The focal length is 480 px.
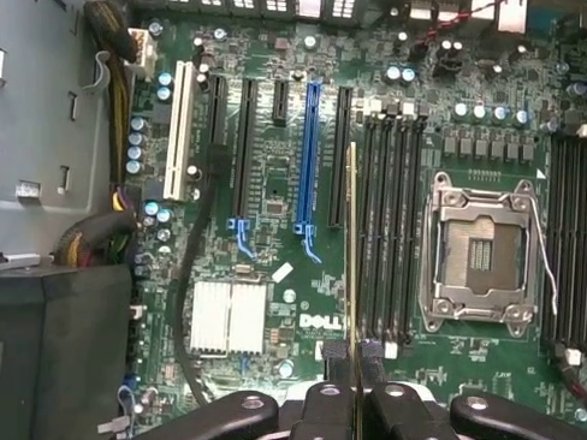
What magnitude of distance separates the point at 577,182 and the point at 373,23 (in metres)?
0.171

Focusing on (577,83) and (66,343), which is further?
(577,83)

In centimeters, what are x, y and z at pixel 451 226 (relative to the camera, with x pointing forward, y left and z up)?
(30.0, -10.2, -0.4)

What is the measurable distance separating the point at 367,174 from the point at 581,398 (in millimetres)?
185

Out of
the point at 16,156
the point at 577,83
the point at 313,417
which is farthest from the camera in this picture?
the point at 577,83

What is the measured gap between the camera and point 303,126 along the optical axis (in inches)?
12.04

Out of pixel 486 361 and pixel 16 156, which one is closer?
pixel 16 156

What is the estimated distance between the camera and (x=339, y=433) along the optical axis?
89 millimetres

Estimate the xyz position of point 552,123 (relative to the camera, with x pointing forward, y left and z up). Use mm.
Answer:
(297, -170, 63)

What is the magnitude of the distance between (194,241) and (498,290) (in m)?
0.194

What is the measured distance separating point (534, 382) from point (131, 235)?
0.267 m

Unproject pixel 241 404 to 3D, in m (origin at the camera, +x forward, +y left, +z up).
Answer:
(0.102, 0.011, -0.039)

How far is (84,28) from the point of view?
0.829 ft

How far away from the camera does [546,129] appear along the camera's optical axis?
299mm

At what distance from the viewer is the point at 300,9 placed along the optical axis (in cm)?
29.1

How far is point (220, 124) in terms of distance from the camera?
0.987 ft

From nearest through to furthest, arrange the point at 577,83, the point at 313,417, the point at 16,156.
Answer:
the point at 313,417 < the point at 16,156 < the point at 577,83

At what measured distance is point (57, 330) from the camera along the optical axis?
0.201 metres

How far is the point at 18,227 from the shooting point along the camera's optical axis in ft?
0.693

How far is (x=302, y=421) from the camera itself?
0.094m

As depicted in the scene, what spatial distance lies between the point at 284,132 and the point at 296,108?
0.018 meters

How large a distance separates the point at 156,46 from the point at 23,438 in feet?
0.751

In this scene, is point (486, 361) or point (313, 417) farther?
point (486, 361)
